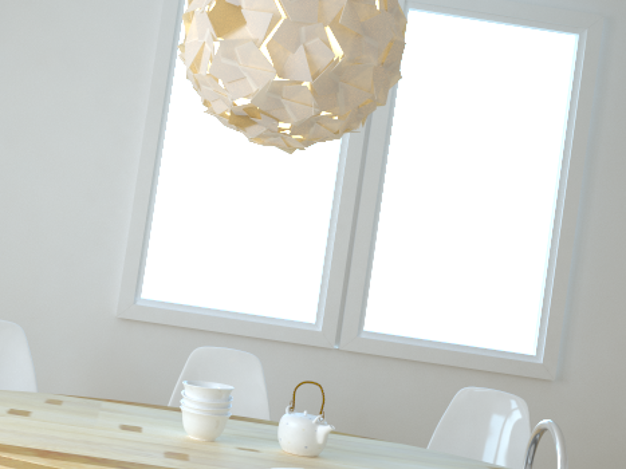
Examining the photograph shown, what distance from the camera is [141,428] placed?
3479mm

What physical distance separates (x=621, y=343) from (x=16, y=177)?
2684 mm

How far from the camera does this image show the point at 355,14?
3095 mm

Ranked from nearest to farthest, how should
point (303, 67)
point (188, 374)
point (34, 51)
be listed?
point (303, 67)
point (188, 374)
point (34, 51)

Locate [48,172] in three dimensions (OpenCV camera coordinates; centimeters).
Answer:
(-112, -26, 494)

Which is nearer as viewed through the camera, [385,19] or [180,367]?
[385,19]

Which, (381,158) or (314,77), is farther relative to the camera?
(381,158)

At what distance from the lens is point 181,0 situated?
4973mm

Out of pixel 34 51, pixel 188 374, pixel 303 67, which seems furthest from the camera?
pixel 34 51

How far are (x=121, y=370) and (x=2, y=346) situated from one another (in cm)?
91

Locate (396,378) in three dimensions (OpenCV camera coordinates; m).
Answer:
(0.35, 0.61, 5.15)

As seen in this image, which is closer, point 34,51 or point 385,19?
point 385,19

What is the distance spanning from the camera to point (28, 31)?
4919 millimetres

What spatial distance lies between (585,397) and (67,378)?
2.21m

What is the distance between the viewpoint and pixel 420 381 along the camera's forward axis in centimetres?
516

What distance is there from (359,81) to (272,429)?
126 centimetres

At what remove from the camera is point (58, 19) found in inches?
194

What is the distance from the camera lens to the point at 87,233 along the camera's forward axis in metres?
4.97

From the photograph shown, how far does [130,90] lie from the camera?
4.98 metres

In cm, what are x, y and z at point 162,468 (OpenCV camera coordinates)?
(-38, 58, 298)

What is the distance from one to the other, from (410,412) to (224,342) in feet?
2.79

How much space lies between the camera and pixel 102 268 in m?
4.98

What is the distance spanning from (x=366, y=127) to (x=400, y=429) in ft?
4.24
